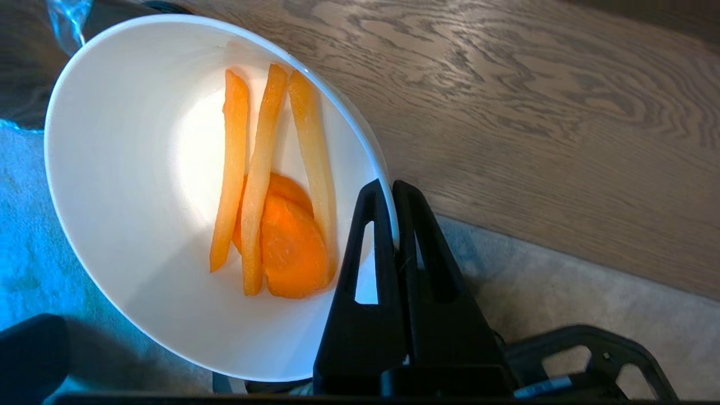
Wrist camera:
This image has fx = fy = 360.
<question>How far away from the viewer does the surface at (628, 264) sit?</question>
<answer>~74.0 centimetres.</answer>
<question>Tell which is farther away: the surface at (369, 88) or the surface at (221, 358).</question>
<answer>The surface at (369, 88).</answer>
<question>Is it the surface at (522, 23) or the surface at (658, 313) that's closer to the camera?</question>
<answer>The surface at (522, 23).</answer>
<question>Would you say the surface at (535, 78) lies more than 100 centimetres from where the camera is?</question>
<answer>No.</answer>
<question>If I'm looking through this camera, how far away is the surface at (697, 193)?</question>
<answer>~67.9 centimetres.</answer>
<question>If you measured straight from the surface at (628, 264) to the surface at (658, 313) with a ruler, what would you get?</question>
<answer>~13.9 centimetres.</answer>
